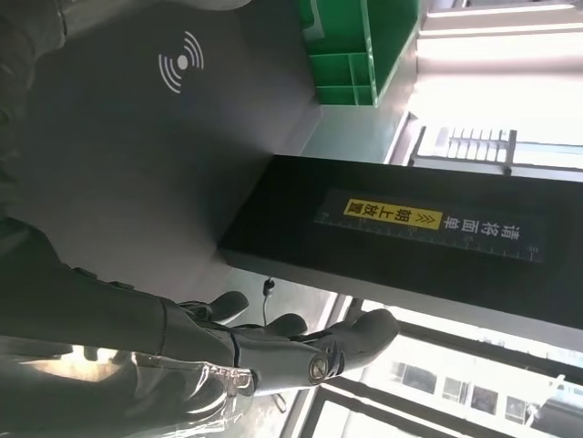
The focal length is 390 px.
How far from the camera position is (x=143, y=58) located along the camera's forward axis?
0.301 m

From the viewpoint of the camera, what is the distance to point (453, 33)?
362.9cm

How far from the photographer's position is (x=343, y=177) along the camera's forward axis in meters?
0.421

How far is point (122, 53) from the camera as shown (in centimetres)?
28.5

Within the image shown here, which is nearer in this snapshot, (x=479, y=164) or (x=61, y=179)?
(x=61, y=179)

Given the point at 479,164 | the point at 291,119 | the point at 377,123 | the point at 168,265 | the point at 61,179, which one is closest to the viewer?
the point at 61,179

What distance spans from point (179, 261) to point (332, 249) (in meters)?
0.142

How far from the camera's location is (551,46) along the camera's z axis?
3.202m

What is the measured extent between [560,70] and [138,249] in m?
3.937

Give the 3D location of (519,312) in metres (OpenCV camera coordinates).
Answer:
(0.168, 0.069, 0.286)

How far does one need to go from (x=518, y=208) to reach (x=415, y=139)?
162.01 inches

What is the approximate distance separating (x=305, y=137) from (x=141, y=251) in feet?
1.003

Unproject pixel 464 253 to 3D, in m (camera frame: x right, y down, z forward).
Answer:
(0.145, 0.029, 0.328)

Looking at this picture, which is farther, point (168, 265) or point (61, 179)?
point (168, 265)

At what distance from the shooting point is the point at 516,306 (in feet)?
0.949

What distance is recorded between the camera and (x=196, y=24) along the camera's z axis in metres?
0.346

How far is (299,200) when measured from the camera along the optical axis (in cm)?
41.8

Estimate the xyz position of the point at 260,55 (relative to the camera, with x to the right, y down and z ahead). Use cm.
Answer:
(-3.4, -18.2, 43.7)

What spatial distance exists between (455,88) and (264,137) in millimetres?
3808

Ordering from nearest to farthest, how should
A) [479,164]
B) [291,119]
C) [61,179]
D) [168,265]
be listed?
[61,179]
[168,265]
[291,119]
[479,164]

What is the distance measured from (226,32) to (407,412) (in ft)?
9.395

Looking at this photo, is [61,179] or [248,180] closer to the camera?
[61,179]

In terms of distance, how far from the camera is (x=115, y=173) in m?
0.290
